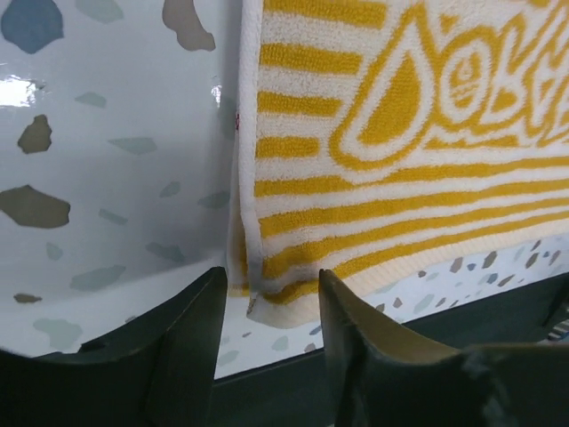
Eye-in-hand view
is it lined up with the towel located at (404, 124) within 5 cm or not
A. Yes
B. No
B
Compute the depth of the towel in camera coordinates.
A. 3.1 cm
B. 6.8 cm
C. 15.0 cm
C
